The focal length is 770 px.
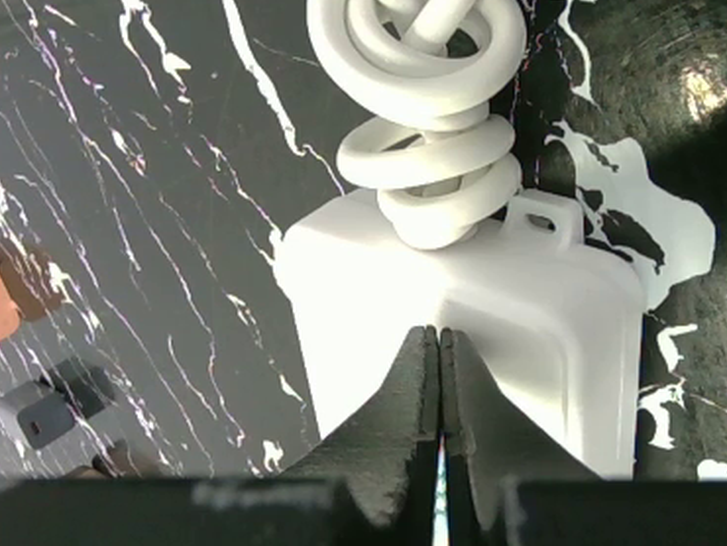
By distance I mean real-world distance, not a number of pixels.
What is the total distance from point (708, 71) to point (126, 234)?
24.2cm

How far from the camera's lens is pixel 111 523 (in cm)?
3.5

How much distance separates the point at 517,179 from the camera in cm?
14.6

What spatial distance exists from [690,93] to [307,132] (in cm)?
10.4

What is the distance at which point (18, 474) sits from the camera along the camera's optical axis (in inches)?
27.25

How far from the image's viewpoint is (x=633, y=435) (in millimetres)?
170

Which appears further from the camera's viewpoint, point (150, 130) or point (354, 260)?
point (150, 130)

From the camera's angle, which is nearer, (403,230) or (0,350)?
(403,230)

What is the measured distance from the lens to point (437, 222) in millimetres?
142

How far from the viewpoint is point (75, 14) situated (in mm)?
258

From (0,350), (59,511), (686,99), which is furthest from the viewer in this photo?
(0,350)

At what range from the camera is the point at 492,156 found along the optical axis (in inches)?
5.39

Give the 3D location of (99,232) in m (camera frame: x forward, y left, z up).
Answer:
(0.329, 0.107, 0.017)

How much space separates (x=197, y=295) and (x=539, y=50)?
18.5 cm

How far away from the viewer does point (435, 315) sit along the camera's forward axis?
148 millimetres

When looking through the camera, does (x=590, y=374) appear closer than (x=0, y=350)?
Yes

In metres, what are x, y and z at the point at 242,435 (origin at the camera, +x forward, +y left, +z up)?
(0.324, 0.048, -0.066)

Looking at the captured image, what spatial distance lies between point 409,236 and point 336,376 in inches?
2.01

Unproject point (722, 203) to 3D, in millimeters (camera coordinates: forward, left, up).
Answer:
(129, -63, 12)

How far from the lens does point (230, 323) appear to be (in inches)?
11.17

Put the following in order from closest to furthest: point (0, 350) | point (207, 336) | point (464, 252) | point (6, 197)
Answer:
point (464, 252) → point (207, 336) → point (6, 197) → point (0, 350)

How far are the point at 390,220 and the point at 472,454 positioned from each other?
0.279 feet

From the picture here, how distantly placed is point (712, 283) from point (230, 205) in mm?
153
